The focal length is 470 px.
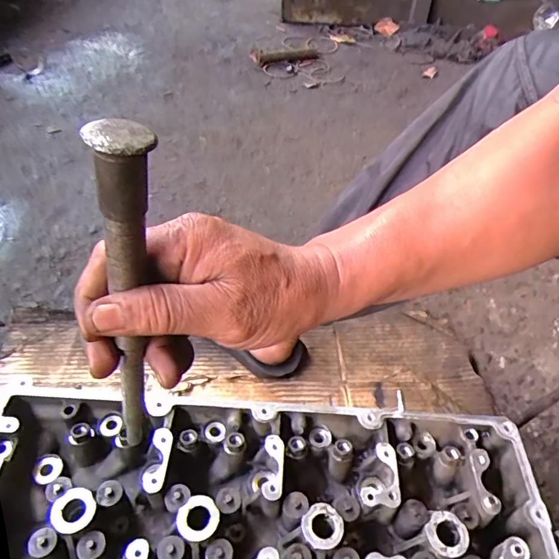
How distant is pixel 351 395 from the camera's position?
0.610 meters

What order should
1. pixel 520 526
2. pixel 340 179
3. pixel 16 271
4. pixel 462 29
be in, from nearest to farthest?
pixel 520 526, pixel 16 271, pixel 340 179, pixel 462 29

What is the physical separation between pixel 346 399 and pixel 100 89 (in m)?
0.880

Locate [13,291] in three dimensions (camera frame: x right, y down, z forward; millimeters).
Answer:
(-401, 19, 713)

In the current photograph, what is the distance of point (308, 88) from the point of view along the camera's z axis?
127.5cm

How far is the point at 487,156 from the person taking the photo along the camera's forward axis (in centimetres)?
28.8

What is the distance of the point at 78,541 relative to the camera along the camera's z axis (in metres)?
0.389

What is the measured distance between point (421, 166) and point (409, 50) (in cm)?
120.6

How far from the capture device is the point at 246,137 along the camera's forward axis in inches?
41.13

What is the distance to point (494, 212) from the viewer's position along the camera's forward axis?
10.74 inches

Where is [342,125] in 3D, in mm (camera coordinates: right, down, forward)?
(149, -368, 1128)

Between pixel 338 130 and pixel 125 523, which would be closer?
pixel 125 523

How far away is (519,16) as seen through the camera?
1515 mm

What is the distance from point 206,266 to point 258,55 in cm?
128.8

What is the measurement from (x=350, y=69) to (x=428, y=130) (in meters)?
1.052

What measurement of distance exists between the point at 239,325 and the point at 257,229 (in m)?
0.616

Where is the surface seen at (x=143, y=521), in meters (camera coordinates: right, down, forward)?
(-0.125, 0.223, 0.436)

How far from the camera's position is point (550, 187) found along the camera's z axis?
274mm

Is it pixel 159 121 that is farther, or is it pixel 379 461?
pixel 159 121

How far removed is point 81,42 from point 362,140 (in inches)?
32.64

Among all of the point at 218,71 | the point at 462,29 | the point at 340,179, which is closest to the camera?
the point at 340,179

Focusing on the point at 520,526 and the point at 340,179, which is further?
the point at 340,179

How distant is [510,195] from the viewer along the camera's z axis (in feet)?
0.896
